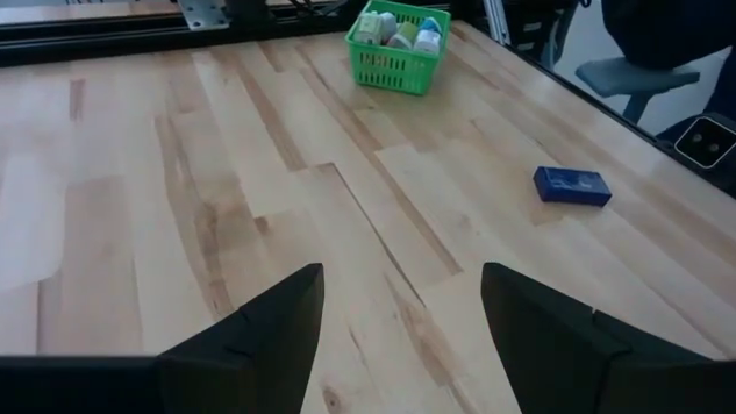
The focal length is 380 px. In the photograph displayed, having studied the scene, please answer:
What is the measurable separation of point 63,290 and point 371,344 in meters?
0.21

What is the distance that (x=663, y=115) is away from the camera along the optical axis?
442 millimetres

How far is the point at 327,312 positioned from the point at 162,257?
0.13m

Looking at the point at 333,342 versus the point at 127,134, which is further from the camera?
the point at 127,134

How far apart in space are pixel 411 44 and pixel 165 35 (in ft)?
1.02

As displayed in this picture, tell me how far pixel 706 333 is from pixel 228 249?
0.36 metres

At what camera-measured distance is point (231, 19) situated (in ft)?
1.67

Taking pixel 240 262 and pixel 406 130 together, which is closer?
pixel 240 262

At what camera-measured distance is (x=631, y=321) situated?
270 mm

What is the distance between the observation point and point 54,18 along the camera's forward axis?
0.48 metres

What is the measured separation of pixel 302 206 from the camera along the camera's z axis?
1.052 ft

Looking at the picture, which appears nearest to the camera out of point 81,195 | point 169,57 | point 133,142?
point 81,195

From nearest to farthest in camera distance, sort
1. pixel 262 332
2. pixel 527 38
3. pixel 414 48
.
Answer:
pixel 262 332
pixel 414 48
pixel 527 38

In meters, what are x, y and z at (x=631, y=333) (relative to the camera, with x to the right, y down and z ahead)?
(0.046, 0.022, 0.064)

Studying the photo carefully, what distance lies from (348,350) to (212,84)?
351 millimetres

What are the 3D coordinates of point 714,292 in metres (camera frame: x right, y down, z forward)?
(0.276, 0.068, 0.294)

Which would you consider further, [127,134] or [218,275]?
[127,134]

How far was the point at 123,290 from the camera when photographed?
25.3cm

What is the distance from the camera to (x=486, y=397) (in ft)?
0.74

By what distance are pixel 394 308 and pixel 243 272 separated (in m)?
0.11

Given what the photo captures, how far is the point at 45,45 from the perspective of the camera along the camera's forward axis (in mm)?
434

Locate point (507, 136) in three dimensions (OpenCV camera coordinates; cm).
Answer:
(15.6, -7.8, 41.8)

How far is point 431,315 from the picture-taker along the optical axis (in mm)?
260
